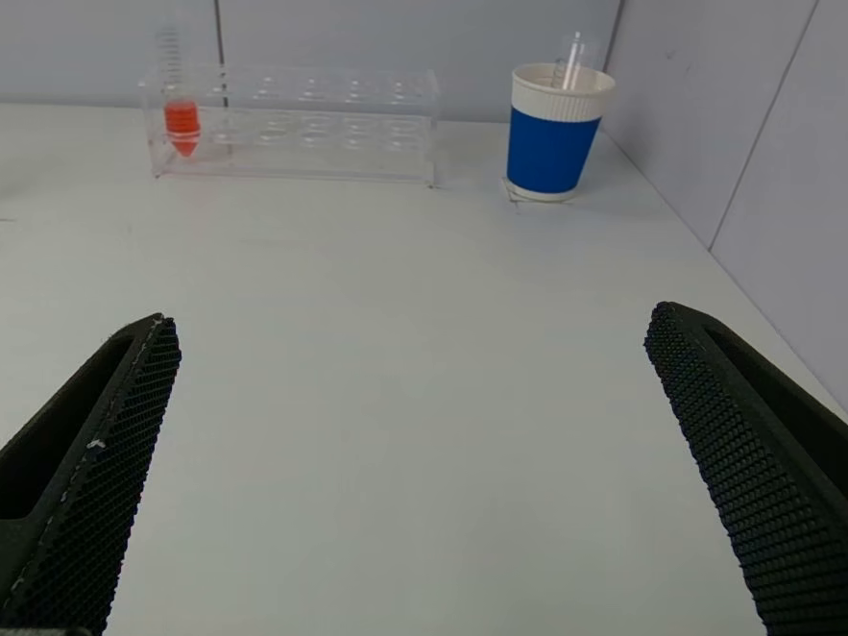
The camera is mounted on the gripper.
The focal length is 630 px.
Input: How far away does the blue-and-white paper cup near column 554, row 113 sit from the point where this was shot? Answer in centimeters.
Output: 45.8 cm
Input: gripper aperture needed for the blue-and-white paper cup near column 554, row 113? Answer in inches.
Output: 2.5 in
